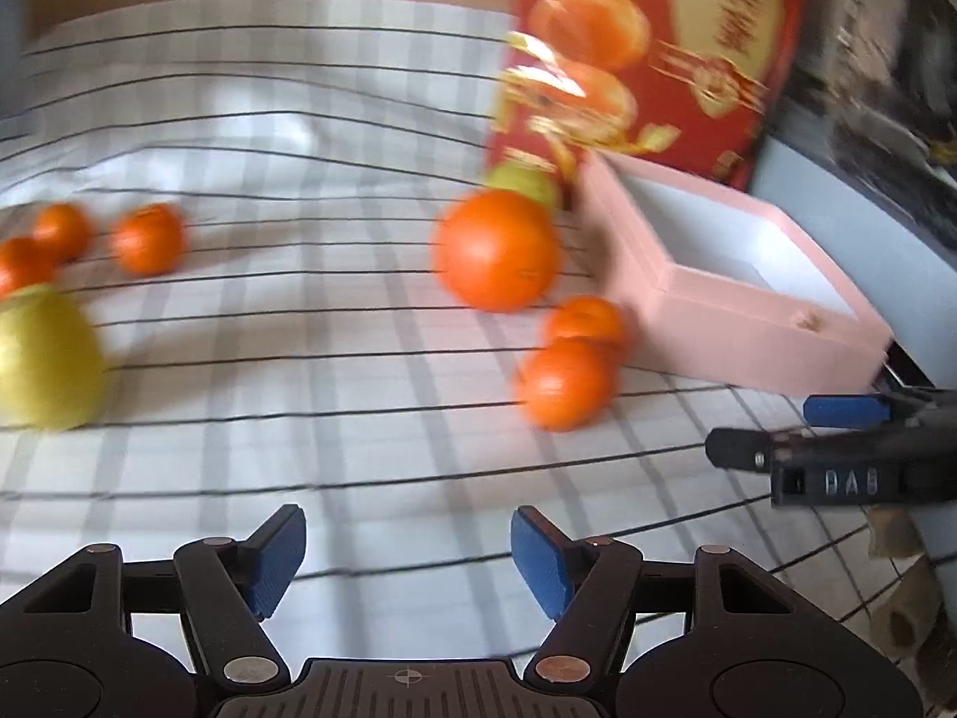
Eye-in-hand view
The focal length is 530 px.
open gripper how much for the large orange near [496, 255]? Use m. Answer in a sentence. To grasp the large orange near [496, 255], the gripper must open about 0.067 meters.
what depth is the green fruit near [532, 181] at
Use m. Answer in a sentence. The camera is separated from the green fruit near [532, 181] by 0.334 meters.
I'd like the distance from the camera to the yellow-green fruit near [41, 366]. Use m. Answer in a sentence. The yellow-green fruit near [41, 366] is at a depth of 0.173 meters.
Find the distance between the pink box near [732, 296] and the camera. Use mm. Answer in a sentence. From where the picture was taken, the pink box near [732, 296] is about 237 millimeters away.
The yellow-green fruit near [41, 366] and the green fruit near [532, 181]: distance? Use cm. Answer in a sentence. Going straight from the yellow-green fruit near [41, 366] to the green fruit near [532, 181] covers 31.0 centimeters.
